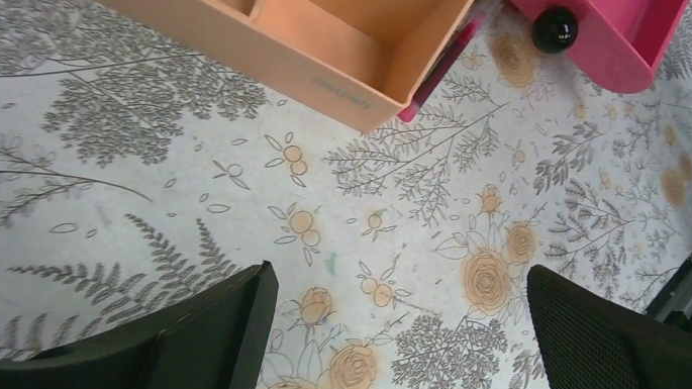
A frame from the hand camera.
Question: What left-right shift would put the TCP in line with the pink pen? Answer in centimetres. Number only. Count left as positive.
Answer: -6

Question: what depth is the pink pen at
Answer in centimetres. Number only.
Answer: 32

